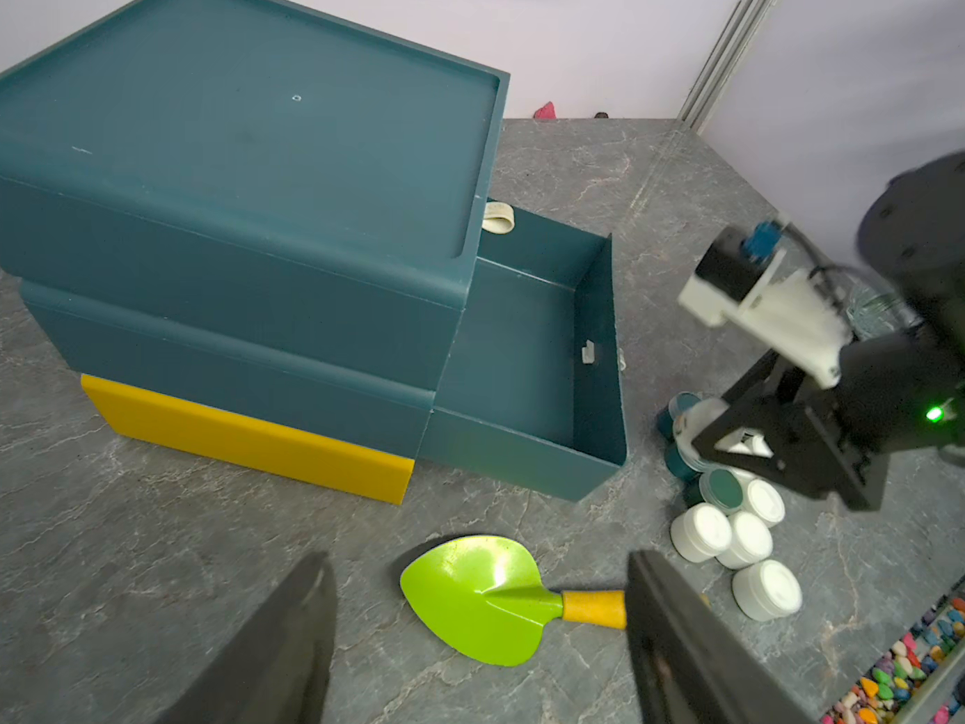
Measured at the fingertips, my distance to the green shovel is 257 millimetres.
